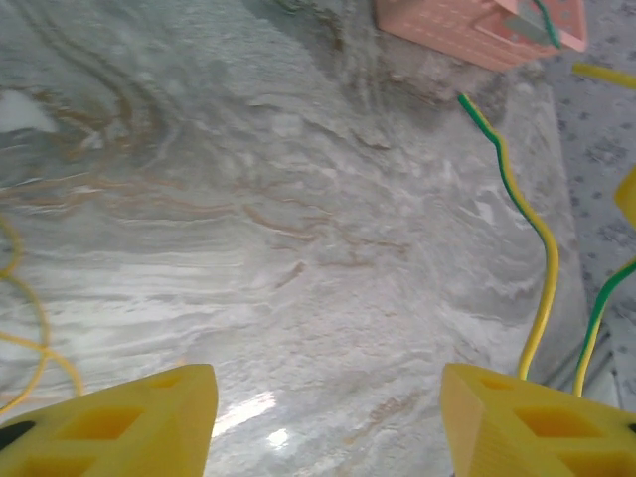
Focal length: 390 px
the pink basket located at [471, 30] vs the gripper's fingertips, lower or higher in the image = higher
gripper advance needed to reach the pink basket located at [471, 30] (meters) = 0.281
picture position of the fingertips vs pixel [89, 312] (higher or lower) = lower
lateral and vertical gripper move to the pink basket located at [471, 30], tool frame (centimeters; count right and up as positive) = [11.3, 8.9]
